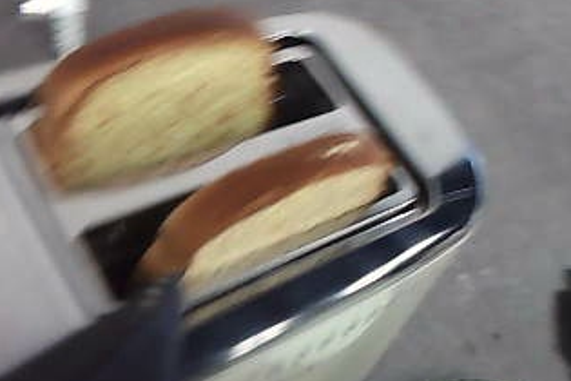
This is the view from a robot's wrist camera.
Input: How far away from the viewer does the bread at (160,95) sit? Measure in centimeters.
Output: Estimated at 33.3cm.
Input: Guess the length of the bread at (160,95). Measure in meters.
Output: That's around 0.101m.
